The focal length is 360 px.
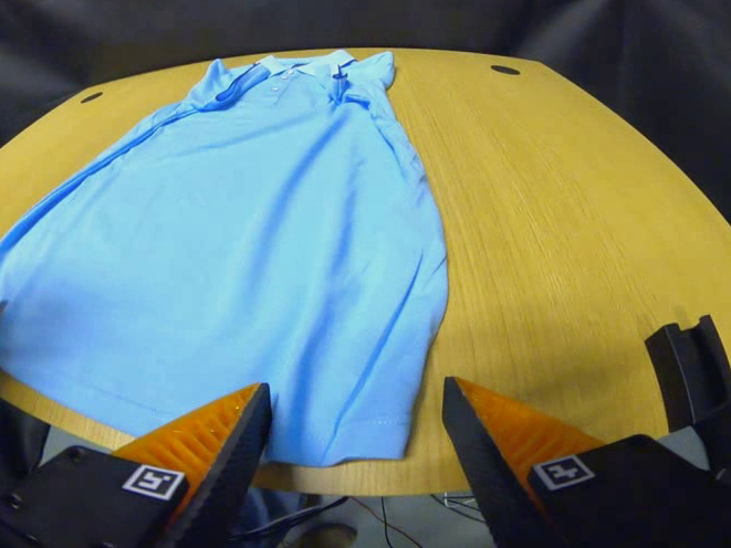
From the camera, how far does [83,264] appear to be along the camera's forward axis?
0.662ft

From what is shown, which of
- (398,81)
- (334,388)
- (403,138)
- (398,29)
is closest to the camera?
(334,388)

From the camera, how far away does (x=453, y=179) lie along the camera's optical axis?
264 millimetres

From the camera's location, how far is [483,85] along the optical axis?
0.431 meters

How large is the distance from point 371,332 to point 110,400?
0.152 metres

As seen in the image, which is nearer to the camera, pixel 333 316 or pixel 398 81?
pixel 333 316

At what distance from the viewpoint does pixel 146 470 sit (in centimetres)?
6.9

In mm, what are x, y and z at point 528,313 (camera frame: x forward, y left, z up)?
(184, -92, -27)

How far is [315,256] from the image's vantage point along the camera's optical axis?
209 mm

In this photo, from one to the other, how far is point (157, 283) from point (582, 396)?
257 millimetres

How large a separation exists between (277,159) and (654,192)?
14.65 inches

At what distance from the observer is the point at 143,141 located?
31.4 centimetres

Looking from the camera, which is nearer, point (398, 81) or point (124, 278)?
point (124, 278)

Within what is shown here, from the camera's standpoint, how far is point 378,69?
440 mm

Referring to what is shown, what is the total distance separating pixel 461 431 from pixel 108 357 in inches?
7.45

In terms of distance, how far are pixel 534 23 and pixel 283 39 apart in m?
0.568

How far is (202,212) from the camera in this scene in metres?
0.238

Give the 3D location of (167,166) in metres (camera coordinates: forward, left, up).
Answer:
(0.279, 0.185, 0.111)

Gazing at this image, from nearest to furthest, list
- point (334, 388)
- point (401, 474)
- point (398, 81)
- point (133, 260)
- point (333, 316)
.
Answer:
point (401, 474) < point (334, 388) < point (333, 316) < point (133, 260) < point (398, 81)

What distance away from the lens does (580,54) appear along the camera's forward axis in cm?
58.3

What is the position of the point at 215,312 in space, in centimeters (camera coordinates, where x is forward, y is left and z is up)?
(18.6, 8.4, -2.6)

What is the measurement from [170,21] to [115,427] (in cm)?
79.4

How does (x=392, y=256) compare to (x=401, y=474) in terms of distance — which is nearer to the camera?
(x=401, y=474)
